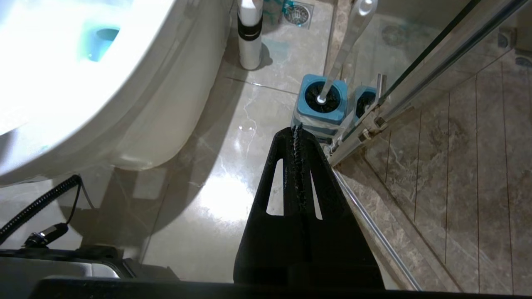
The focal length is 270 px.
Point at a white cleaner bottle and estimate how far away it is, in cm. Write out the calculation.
Pixel: (252, 32)
Opposite edges: (238, 35), (261, 35)
Size in the image = 261 - 238 = 23 px
Real size ≈ 5.5 cm
Depth = focal length × real size / size in the image = 270 × 5.5 / 23 = 64.6 cm
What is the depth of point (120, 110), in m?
0.330
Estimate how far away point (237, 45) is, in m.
0.802
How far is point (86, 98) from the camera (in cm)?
29.8
